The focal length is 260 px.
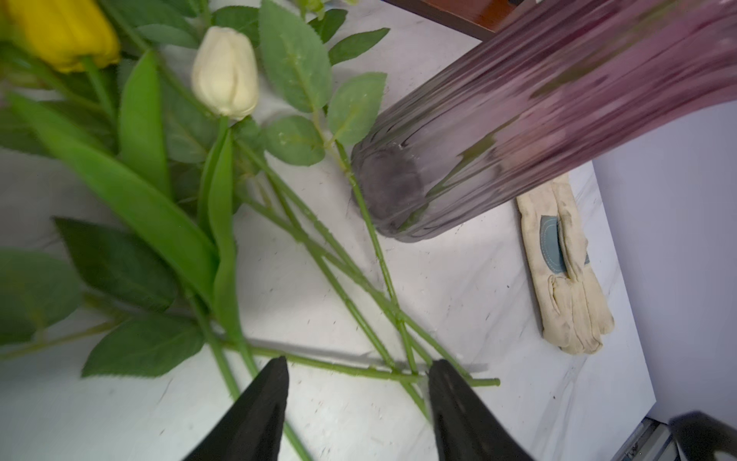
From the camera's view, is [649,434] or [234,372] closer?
[234,372]

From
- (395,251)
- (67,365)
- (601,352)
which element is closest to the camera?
(67,365)

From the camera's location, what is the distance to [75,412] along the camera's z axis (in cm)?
12.4

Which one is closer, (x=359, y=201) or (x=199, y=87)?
(x=199, y=87)

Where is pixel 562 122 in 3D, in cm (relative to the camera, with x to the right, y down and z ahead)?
(8.4, -4.1, 10.8)

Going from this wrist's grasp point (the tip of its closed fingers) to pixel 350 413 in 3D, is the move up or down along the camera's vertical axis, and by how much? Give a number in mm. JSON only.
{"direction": "down", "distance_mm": 74}

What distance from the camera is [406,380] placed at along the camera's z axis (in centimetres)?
20.3

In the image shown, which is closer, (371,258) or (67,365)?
(67,365)

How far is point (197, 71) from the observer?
0.448ft

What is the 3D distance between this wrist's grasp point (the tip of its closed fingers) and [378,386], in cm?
12.2

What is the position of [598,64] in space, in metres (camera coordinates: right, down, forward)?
(0.084, -0.054, 0.092)

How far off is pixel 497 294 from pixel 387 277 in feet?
0.517

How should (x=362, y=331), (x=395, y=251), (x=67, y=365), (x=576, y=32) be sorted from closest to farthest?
(x=576, y=32), (x=67, y=365), (x=362, y=331), (x=395, y=251)

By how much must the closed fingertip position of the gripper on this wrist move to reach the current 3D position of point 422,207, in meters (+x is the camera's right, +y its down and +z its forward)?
(0.039, -0.063, 0.072)

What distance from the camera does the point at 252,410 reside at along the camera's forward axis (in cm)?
6.3

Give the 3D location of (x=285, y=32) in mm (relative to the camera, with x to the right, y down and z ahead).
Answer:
(-46, -110, 155)

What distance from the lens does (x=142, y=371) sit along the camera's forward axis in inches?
5.29

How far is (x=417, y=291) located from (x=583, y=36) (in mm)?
185

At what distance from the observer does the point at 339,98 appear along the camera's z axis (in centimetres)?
17.0

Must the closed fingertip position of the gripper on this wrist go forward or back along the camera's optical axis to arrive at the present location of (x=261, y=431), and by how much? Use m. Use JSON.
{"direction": "back", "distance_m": 0.033}

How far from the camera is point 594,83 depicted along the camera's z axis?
9.6cm

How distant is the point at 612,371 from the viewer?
0.365 meters

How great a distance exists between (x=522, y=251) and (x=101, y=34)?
1.286 ft

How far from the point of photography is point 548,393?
0.291 metres

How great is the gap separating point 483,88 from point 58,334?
232 mm

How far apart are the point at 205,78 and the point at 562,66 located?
163mm

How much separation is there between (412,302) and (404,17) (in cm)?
28.5
